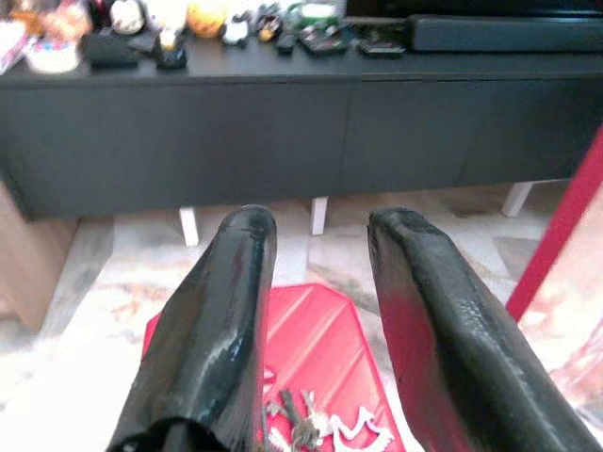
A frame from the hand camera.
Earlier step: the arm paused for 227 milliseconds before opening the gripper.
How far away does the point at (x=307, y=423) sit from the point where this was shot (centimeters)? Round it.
about 37 cm
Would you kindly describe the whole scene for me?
Two dark gripper fingers reach into view above a red tray holding a few small items. Behind them is a long, dark cabinet on white legs, with figurines and other small objects along its top. The floor is pale with marble-like streaks.
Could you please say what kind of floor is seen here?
A pale, marble-patterned floor
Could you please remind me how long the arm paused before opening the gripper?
227 milliseconds
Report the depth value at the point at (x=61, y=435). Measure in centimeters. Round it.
about 77 cm
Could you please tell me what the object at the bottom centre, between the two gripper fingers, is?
It is a red tray-like container with some small items in it.
